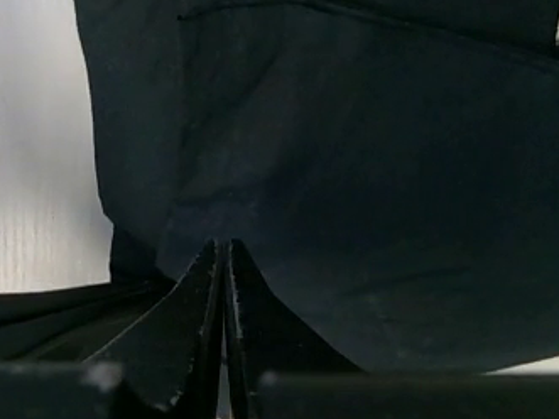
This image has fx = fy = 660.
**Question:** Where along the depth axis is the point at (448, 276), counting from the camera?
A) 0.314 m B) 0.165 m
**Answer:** B

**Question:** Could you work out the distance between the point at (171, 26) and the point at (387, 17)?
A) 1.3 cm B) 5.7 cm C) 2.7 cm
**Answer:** B

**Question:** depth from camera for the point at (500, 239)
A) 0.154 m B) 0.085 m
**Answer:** A

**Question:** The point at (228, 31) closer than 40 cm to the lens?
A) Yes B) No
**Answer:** A

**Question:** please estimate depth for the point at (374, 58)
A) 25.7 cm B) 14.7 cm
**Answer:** B

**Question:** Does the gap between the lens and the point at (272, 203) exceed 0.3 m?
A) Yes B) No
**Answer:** B

